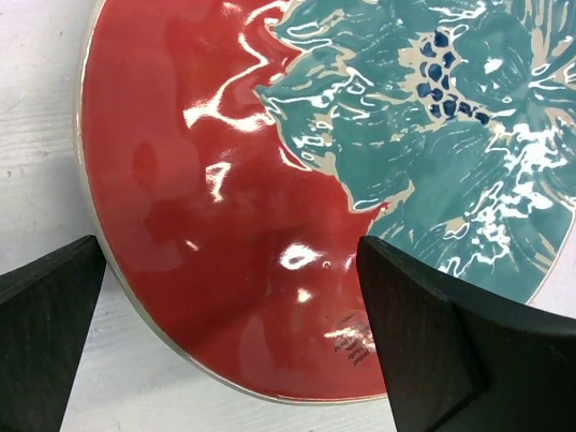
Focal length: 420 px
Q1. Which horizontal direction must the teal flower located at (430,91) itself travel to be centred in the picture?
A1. left

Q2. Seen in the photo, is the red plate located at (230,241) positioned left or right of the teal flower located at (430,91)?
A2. left

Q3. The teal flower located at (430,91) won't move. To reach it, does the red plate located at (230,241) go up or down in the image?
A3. up

